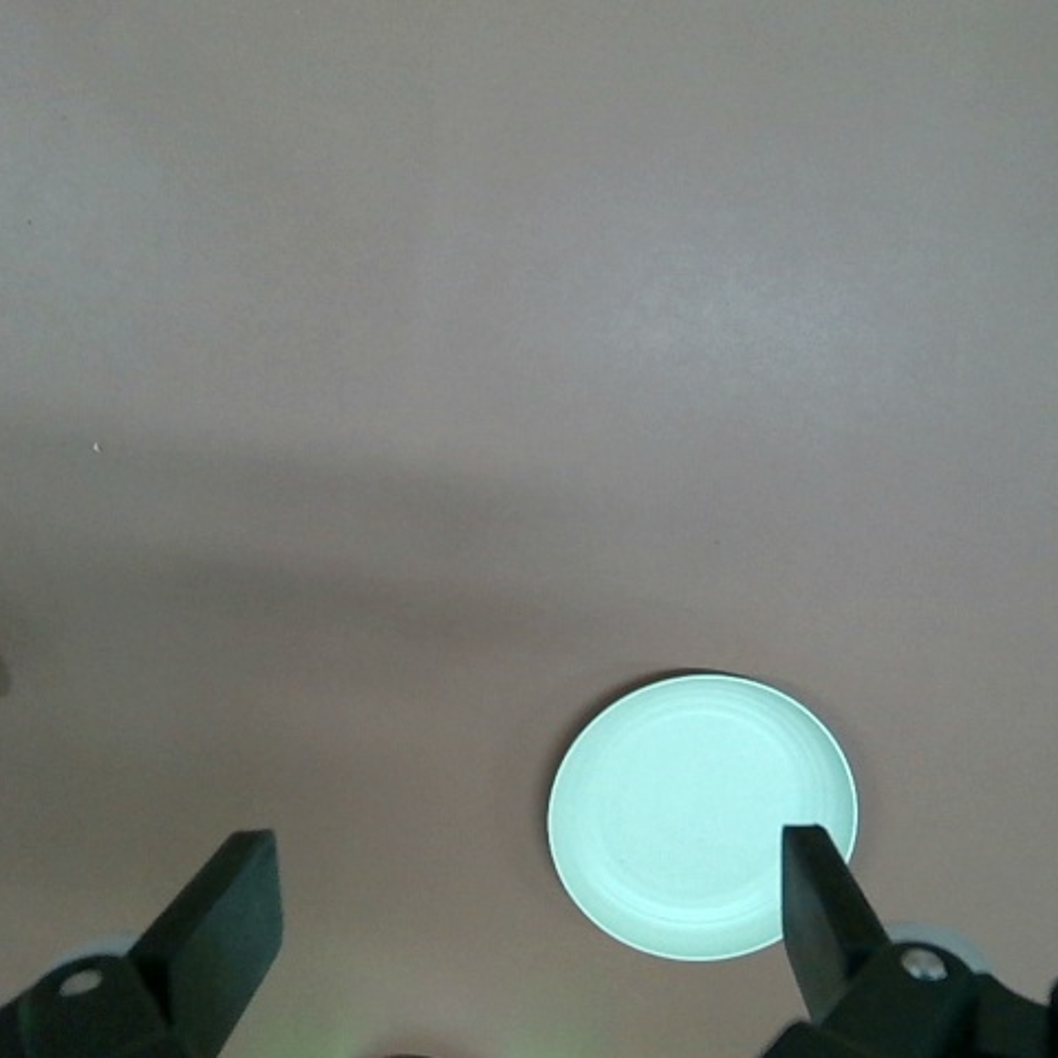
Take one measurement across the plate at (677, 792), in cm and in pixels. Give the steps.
Actual size ≈ 22.4 cm
Edge pixels: (601, 926), (795, 701)
Size in the image = √((795 − 601)² + (926 − 701)²) = 297 px
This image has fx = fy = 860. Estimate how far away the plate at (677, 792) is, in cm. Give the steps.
Distance from the camera = focal length × actual size / size in the image = 860 × 22.4 / 297 = 64.9 cm
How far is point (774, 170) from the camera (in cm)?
56.3
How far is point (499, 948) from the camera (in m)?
0.66
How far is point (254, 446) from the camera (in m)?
0.59
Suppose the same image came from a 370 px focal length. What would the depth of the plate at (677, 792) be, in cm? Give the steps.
Distance from the camera = focal length × actual size / size in the image = 370 × 22.4 / 297 = 27.9 cm
